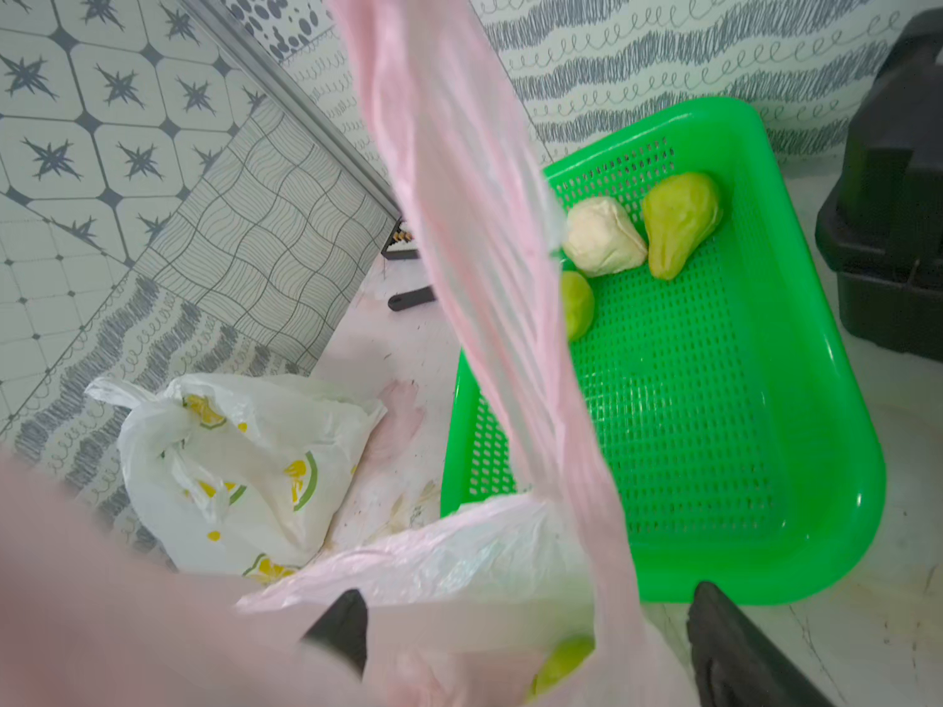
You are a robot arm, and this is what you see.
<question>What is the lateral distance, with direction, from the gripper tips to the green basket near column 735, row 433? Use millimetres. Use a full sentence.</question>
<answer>The arm's lateral step to align the jaws with the green basket near column 735, row 433 is 159 millimeters right.</answer>
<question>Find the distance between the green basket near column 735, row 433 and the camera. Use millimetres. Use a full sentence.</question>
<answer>From the look of it, the green basket near column 735, row 433 is 319 millimeters from the camera.</answer>
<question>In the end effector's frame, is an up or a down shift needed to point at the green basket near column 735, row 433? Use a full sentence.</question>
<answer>To aim directly at the green basket near column 735, row 433, the end effector must shift, in its own frame, down.</answer>
